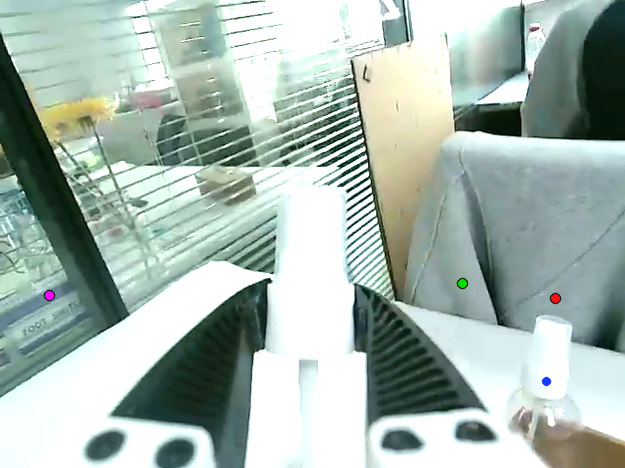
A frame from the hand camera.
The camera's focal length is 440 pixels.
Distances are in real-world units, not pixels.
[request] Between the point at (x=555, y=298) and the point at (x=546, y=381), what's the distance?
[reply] about 20.7 cm
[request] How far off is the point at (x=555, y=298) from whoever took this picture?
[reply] about 41.7 cm
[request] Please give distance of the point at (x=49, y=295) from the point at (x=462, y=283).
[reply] about 54.4 cm
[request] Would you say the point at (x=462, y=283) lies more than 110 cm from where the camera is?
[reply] no
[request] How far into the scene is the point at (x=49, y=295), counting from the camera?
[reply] about 60.9 cm
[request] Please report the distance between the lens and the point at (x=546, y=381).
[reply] about 23.7 cm
